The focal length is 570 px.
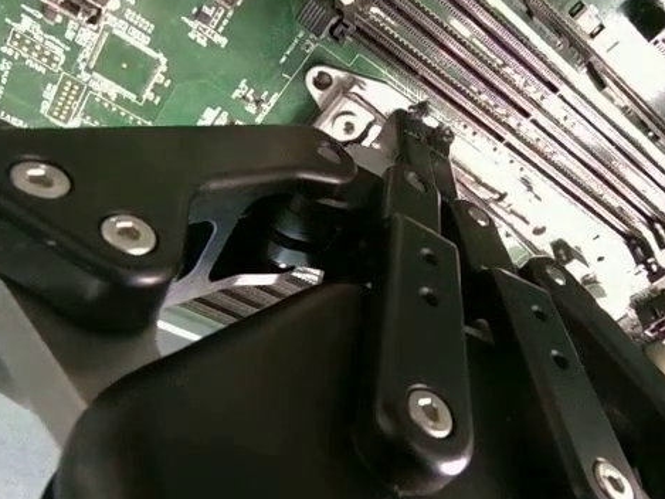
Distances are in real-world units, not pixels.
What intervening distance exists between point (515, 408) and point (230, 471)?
0.048m

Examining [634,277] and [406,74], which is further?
[634,277]

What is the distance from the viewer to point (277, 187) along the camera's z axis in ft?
0.359

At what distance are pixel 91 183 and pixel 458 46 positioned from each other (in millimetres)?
106

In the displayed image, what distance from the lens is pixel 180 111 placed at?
16.8cm

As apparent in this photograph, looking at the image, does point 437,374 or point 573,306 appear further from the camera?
point 573,306

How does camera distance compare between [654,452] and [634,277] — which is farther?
[634,277]

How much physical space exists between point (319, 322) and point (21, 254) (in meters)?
0.040

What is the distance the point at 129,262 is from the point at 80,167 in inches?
0.76

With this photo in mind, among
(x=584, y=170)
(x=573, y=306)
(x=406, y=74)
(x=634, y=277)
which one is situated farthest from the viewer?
(x=634, y=277)

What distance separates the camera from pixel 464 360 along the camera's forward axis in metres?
0.079

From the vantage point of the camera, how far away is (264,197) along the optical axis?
115mm

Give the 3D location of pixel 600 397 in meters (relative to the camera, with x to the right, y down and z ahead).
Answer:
(0.053, 0.029, 0.107)

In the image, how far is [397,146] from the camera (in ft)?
0.476

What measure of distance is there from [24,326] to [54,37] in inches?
4.29

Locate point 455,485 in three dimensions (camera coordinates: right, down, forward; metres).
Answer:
(0.016, 0.030, 0.069)

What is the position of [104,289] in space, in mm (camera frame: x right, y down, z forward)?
(-29, 5, 73)

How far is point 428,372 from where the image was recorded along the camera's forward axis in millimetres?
74

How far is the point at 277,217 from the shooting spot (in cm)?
11.8

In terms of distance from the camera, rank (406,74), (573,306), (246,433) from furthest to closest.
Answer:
(406,74), (573,306), (246,433)

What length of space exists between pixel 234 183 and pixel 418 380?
0.161 feet

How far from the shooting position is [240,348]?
0.241 ft

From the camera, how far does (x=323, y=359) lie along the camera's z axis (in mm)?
78
